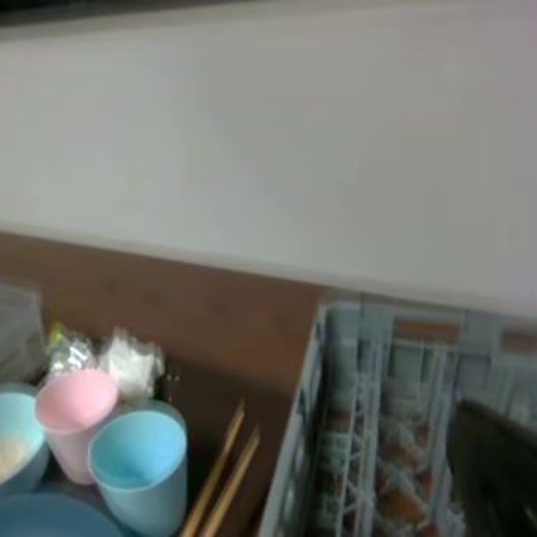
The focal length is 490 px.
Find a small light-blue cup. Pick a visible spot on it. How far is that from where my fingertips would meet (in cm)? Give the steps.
Where the fingertips would meet: pixel (201, 443), depth ~ 9.5 cm
Small light-blue cup: pixel (139, 445), depth ~ 41.1 cm
Forward = object depth - fingertip depth = 41.1 - 9.5 = 31.6 cm
Right of the fingertips ~ -5.4 cm
Down from the fingertips ~ 11.8 cm
Distance = sqrt(forward**2 + right**2 + down**2) = sqrt(31.6**2 + (-5.4)**2 + 11.8**2) = 34.2 cm
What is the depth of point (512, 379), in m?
0.46
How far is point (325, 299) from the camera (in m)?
0.68
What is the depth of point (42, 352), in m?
0.58
